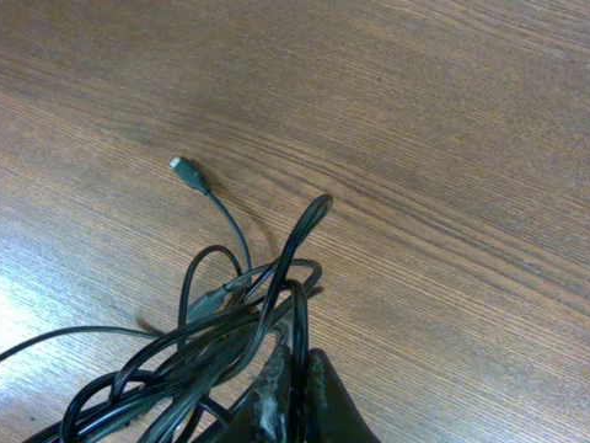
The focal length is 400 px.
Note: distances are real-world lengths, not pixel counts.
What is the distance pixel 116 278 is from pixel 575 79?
0.364 meters

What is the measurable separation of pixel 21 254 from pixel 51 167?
0.070m

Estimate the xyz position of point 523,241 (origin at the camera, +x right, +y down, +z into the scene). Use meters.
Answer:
(0.155, 0.014, 0.265)

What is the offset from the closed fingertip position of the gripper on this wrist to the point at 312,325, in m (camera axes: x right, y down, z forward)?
(0.010, 0.037, 0.179)

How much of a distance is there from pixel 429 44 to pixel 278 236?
0.601ft

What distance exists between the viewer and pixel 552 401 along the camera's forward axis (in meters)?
0.248

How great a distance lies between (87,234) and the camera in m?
0.304

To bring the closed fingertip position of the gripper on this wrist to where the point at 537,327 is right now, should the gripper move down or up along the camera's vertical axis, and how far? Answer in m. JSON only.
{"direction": "down", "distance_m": 0.035}

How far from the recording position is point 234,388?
0.273 meters

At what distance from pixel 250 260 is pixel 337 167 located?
0.091 meters

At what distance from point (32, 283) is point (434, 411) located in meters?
0.302

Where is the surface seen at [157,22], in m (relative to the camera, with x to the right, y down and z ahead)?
(-0.112, -0.163, 0.328)

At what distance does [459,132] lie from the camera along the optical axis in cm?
28.3

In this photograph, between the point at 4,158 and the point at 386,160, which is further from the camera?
the point at 4,158

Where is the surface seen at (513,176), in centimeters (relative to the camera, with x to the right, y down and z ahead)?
(15.2, -3.1, 27.3)

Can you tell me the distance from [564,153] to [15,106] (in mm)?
425

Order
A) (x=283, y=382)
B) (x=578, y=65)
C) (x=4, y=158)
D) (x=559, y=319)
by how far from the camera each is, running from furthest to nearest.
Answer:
(x=4, y=158) → (x=578, y=65) → (x=559, y=319) → (x=283, y=382)

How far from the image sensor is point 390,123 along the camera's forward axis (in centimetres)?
29.0

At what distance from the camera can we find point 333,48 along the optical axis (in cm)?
30.5

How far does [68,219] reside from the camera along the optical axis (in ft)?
1.012

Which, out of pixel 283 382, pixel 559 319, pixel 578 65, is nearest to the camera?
pixel 283 382

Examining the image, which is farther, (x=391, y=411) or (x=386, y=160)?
(x=386, y=160)

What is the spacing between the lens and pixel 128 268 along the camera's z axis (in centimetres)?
29.6

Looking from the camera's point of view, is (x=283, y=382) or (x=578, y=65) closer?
(x=283, y=382)

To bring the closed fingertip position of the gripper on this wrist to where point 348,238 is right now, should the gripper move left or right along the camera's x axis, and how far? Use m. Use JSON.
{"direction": "right", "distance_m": 0.036}

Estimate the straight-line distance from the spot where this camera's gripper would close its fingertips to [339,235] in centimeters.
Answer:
19.0

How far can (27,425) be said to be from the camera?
287 mm
